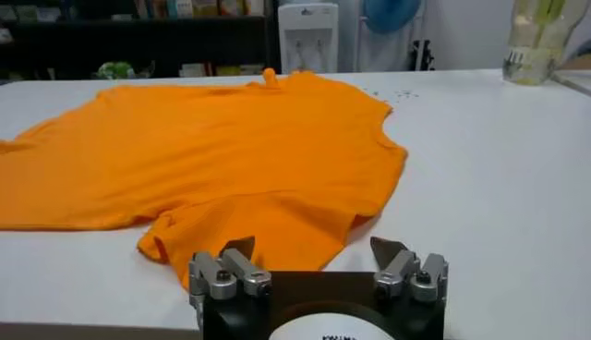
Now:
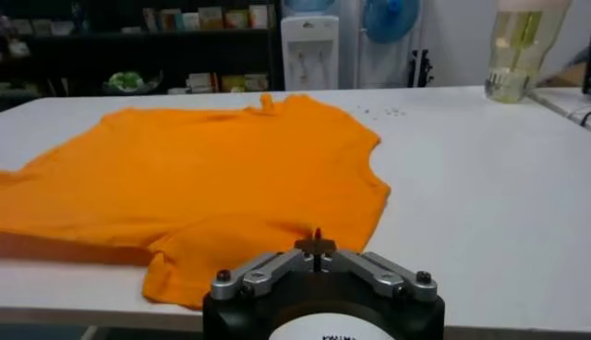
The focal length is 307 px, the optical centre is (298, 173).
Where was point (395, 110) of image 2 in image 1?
[406, 92]
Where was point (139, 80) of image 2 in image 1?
[130, 70]
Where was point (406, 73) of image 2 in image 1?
[407, 64]
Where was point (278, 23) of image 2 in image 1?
[275, 10]
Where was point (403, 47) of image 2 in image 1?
[404, 37]
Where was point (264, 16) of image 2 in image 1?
[260, 3]
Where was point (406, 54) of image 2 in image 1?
[407, 44]
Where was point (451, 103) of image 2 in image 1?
[465, 86]
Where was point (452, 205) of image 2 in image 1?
[485, 191]
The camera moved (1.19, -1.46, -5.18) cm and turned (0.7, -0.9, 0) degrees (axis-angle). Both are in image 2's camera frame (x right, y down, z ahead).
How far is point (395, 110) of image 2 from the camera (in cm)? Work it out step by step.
Match in image 1: (406, 92)
Lens distortion: small
Corrected for the turn = (406, 92) rotated by (-0.7, 0.9, 0) degrees = (411, 96)
Parallax in x = 411 − 395 = 16 px
Pixels from centre = 411 − 298 = 113 px
Depth = (focal length × move right − pixels from centre × move ahead) / parallax = (307 × 1.19 − 113 × (-5.18)) / 16 = (365.33 − (-585.34)) / 16 = 950.67 / 16 = 59.4 cm
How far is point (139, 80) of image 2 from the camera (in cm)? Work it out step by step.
Match in image 1: (130, 70)
Lens distortion: small
Corrected for the turn = (130, 70) rotated by (-0.7, 0.9, 0) degrees = (137, 75)
Parallax in y = 75 − 80 = -5 px, too small to triangulate
Depth by eye ≈ 185.7 cm
